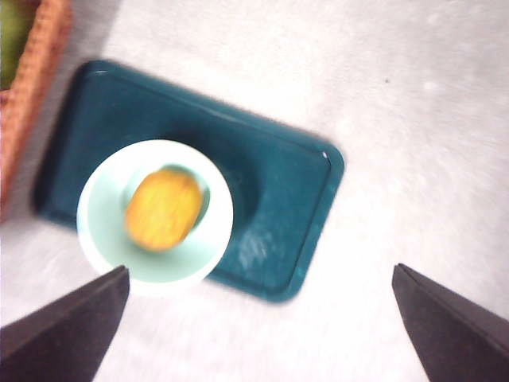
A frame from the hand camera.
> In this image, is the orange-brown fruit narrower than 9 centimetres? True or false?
true
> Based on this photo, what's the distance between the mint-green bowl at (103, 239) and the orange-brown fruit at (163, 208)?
5.6 centimetres
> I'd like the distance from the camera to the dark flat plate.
33.8 centimetres
